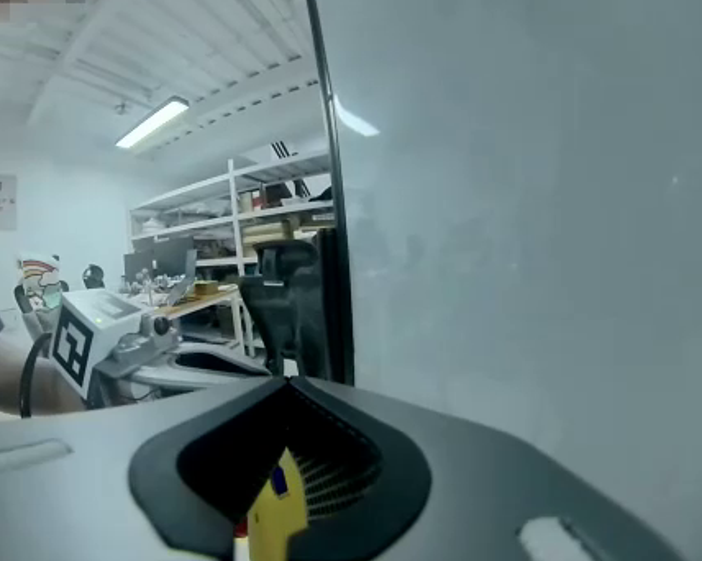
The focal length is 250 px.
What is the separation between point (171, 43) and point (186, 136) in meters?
1.702

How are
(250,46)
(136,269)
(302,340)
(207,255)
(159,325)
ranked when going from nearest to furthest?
1. (159,325)
2. (302,340)
3. (250,46)
4. (136,269)
5. (207,255)

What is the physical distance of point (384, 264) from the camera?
18.2cm

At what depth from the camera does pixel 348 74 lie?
0.553 ft

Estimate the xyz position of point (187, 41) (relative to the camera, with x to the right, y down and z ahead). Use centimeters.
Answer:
(-115.9, -189.4, 116.2)

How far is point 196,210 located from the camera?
3.206 m

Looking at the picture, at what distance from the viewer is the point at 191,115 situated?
6.856 feet

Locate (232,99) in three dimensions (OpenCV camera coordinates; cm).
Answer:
(-114.3, -189.6, 198.7)

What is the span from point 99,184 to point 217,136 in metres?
1.634

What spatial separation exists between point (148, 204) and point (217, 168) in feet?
3.644

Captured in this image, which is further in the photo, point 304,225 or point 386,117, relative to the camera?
point 304,225

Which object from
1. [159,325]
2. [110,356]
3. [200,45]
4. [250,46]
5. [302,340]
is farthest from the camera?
[250,46]

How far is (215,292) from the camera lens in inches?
75.90

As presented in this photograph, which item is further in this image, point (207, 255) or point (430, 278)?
point (207, 255)

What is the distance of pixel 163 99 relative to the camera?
1.730 m

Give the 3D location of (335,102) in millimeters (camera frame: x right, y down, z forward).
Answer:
(-7, -157, 191)

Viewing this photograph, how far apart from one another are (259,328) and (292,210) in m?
1.192

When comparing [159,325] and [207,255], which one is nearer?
[159,325]

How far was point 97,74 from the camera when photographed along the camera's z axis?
3.266ft

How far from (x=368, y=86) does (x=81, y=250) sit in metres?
3.341

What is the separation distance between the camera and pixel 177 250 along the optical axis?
1.885 m

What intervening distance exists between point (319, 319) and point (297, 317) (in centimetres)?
9.2

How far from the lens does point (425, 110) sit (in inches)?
5.16
